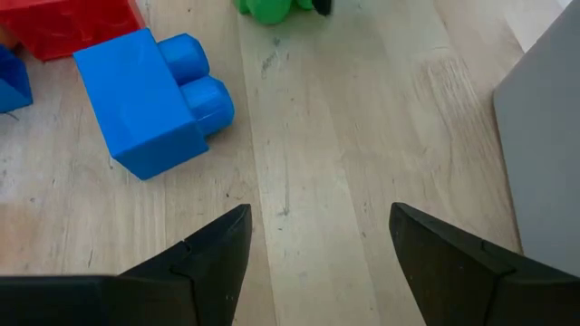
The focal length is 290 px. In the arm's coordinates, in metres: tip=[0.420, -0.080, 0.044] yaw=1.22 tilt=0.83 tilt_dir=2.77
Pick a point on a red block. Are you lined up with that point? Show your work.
Red block: at (77, 23)
Where the gripper would land, going straight down: (310, 238)
Gap right in the image ≈ -0.131 m
Gap up in the image ≈ 0.112 m
Image right, in the arm's axes = (cos(yaw), sin(yaw)) = (cos(1.22), sin(1.22)) = (0.344, 0.939)
Image up, in the arm's axes = (-sin(yaw), cos(yaw)) = (-0.939, 0.344)
Move = gap right × image right + gap up × image up = -0.131 × (0.344, 0.939) + 0.112 × (-0.939, 0.344) = (-0.150, -0.084) m
New position = tip + move = (0.420, -0.080) + (-0.150, -0.084) = (0.270, -0.164) m
Distance to move = √((-0.150)² + (-0.084)²) = 0.172 m
Lined up (within 0.02 m)? 0.172 ≥ 0.02, so no
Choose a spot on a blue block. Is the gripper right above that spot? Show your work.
Blue block: at (149, 104)
Where the gripper would land, going straight down: (310, 238)
Gap right in the image ≈ -0.075 m
Gap up in the image ≈ 0.051 m
Image right, in the arm's axes = (cos(yaw), sin(yaw)) = (cos(1.22), sin(1.22)) = (0.344, 0.939)
Image up, in the arm's axes = (-sin(yaw), cos(yaw)) = (-0.939, 0.344)
Move = gap right × image right + gap up × image up = -0.075 × (0.344, 0.939) + 0.051 × (-0.939, 0.344) = (-0.074, -0.053) m
New position = tip + move = (0.420, -0.080) + (-0.074, -0.053) = (0.346, -0.133) m
Distance to move = √((-0.074)² + (-0.053)²) = 0.091 m
Lined up (within 0.02 m)? 0.091 ≥ 0.02, so no
